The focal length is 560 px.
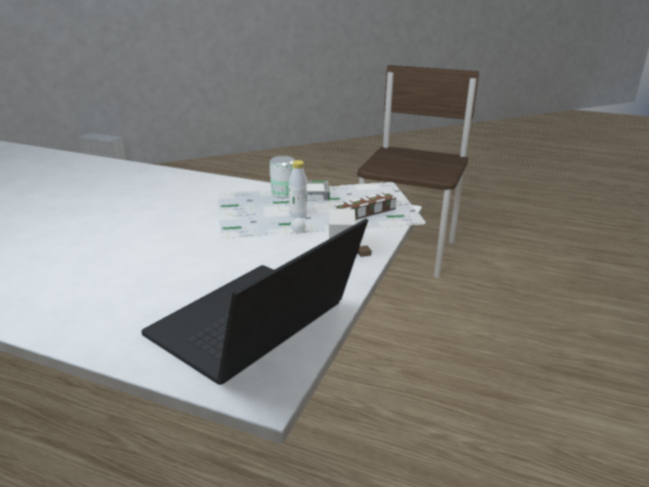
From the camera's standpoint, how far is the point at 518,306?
2.41m

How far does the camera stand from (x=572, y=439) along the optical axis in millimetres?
1749

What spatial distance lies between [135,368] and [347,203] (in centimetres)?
77.2

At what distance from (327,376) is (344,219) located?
0.83m

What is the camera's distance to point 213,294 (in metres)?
1.19

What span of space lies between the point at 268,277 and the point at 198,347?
0.26m

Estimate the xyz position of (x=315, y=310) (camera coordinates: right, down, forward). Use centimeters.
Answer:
(-1.8, 13.2, 110.5)

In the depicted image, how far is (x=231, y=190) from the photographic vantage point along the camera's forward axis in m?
1.75

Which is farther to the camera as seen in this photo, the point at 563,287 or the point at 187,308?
the point at 563,287

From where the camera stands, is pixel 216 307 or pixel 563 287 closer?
pixel 216 307

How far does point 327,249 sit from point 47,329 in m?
0.58

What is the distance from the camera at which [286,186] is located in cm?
167.0

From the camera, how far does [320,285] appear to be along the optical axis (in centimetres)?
105.2

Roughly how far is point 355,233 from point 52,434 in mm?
1289

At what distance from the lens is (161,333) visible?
1066 millimetres

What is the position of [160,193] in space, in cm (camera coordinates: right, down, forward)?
(-50.1, -15.2, 171.6)

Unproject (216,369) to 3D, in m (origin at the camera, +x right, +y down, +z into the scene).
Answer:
(-0.189, 0.220, 0.976)

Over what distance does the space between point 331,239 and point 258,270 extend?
13.63 inches

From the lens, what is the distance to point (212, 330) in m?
1.08

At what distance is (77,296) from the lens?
3.931 ft
